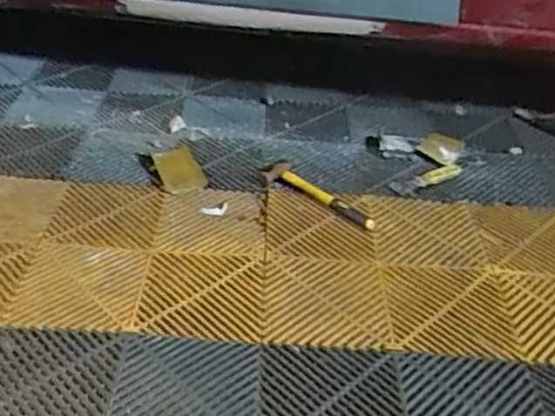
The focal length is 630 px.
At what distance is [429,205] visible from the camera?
1.25 m

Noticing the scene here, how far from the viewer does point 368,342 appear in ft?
3.19

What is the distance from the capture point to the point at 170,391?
0.86 meters

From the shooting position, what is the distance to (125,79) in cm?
155.7

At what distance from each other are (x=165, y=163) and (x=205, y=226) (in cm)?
24.5

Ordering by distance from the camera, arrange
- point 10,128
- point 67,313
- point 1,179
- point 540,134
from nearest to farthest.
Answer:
point 67,313
point 1,179
point 10,128
point 540,134

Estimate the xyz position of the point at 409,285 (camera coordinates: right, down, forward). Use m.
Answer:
(0.223, 0.132, 1.081)

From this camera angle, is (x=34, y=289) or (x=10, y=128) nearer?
(x=34, y=289)

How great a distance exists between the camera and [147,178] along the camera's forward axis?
1.24 metres

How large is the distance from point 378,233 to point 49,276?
58.8 centimetres

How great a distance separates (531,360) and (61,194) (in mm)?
870

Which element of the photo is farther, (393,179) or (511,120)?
(511,120)

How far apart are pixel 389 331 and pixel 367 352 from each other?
0.06 m

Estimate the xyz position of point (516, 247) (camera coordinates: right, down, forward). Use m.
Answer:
(0.436, 0.073, 1.179)

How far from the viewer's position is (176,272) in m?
1.07

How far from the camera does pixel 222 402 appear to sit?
85.5cm

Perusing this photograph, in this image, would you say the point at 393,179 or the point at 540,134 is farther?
the point at 540,134

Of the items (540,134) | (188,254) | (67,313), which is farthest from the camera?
(540,134)

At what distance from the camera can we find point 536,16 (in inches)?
51.57

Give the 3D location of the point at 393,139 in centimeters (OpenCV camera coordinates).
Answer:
(24.9, -14.8, 137.9)

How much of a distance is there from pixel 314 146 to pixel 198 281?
1.601ft

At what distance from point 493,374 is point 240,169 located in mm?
639

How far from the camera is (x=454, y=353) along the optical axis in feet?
3.18
